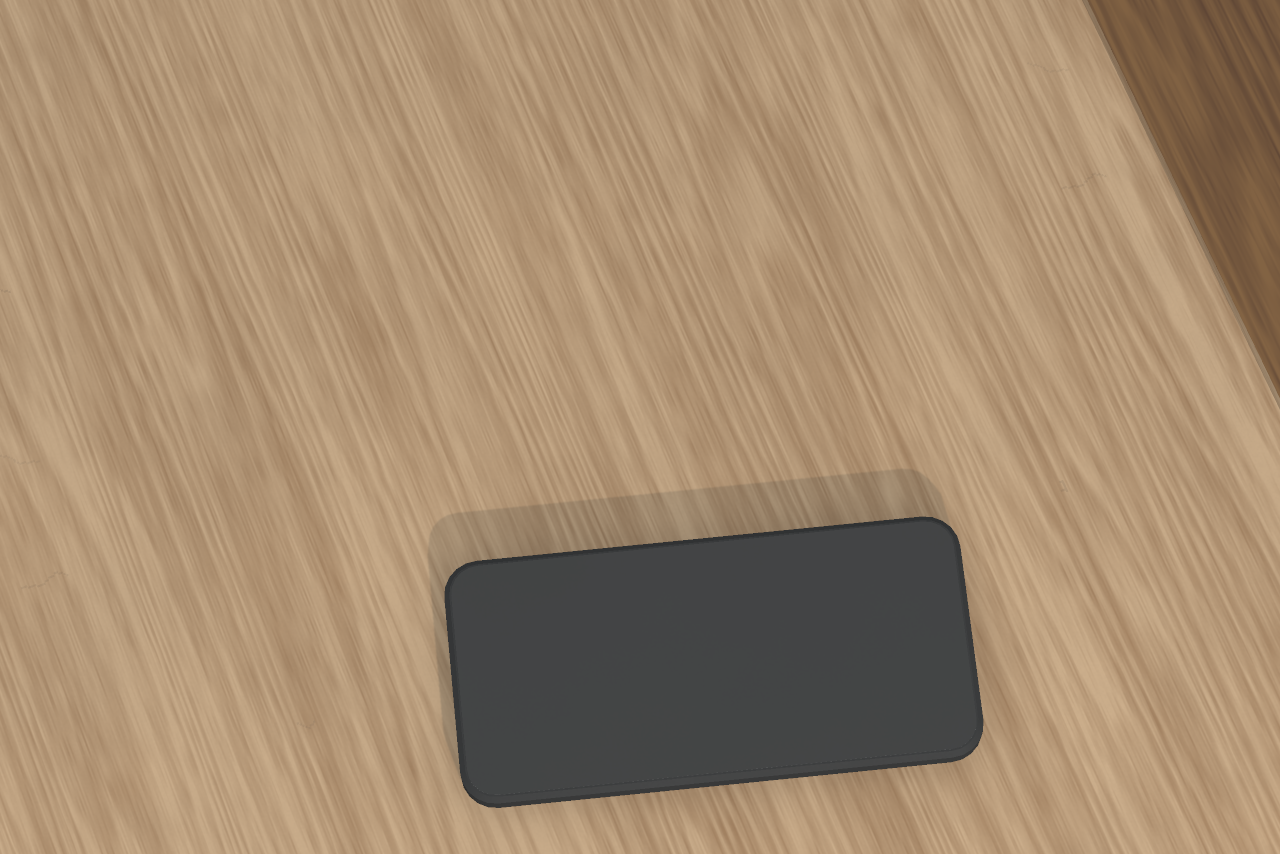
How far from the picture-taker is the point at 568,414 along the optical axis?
3.897 feet

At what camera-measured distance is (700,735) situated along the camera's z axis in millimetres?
1149

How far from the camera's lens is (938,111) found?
121.7 cm

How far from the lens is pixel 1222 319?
47.06 inches

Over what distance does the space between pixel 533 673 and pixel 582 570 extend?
0.032 metres

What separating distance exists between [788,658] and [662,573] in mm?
42

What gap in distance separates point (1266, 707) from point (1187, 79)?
1023mm

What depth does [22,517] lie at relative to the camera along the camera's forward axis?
1179mm

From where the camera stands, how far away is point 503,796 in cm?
114.4

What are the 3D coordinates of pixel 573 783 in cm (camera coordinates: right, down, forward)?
(-1.8, 9.7, 114.4)

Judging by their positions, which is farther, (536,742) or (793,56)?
(793,56)

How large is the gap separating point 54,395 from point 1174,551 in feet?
1.041

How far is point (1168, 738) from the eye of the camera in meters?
1.156

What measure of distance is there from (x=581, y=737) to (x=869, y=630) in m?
0.084

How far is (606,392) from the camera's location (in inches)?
46.85

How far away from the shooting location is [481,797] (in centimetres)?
114.5

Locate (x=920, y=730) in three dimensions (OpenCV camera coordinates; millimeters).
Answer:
(76, 83, 1148)

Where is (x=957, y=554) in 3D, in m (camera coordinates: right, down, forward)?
(0.088, 0.035, 1.165)

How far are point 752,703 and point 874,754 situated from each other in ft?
0.118
